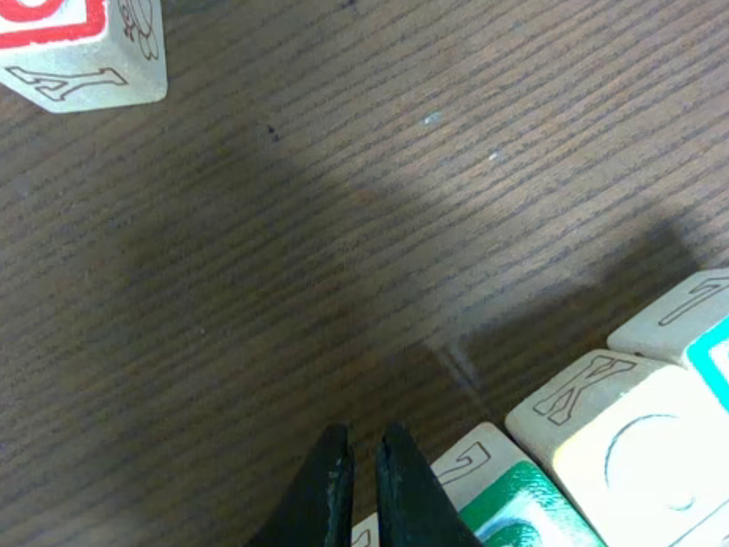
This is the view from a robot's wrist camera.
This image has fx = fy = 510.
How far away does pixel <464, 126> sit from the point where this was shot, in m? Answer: ~0.123m.
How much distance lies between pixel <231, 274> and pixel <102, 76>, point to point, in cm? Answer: ~5.1cm.
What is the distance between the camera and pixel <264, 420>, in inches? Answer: ~4.7in.
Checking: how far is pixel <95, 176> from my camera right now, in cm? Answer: ~12.2cm.
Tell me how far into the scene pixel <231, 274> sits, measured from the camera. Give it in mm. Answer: ~121mm.
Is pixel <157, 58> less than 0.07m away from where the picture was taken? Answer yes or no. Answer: No.
